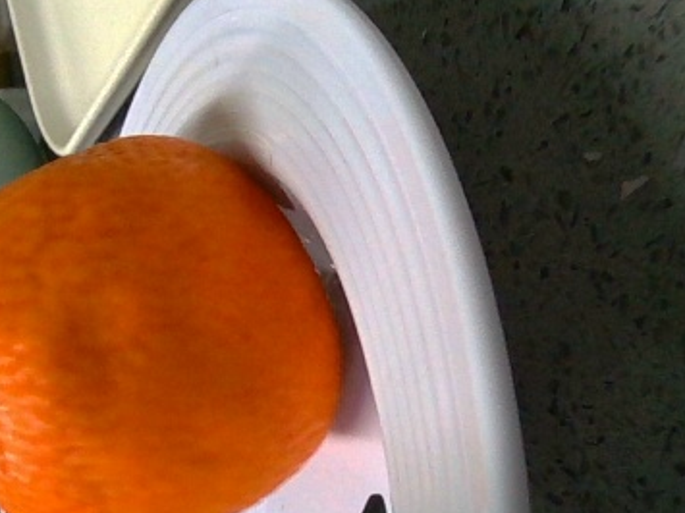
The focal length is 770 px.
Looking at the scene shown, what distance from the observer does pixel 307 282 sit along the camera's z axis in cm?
12.6

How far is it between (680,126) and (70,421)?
8.7 cm

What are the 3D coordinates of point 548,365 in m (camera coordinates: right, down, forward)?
(0.032, 0.017, 0.117)

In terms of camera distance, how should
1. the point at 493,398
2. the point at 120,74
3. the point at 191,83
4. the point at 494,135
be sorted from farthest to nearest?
the point at 120,74, the point at 191,83, the point at 494,135, the point at 493,398

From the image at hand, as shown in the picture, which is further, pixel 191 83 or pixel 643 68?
pixel 191 83

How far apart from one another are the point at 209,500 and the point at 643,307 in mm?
69

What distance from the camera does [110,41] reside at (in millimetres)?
256

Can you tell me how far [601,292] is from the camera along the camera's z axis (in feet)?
0.352

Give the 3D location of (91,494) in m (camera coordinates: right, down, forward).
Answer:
(-0.036, 0.034, 0.107)

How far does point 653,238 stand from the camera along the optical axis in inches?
3.94

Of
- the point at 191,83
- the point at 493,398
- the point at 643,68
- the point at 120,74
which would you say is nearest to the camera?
the point at 493,398

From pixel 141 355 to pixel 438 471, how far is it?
0.050 m

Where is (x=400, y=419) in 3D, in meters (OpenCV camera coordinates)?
(0.006, 0.018, 0.081)

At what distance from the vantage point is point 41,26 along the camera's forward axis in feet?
1.016

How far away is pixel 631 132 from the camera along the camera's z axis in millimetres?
102

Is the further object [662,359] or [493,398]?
[662,359]

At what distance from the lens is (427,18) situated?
0.436 ft

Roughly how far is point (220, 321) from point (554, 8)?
0.210ft

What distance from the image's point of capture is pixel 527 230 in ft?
0.387

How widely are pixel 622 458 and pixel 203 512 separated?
0.210 feet

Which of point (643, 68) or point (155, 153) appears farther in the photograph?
point (155, 153)

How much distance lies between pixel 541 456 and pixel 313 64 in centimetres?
7.0

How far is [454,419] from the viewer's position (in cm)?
6.9
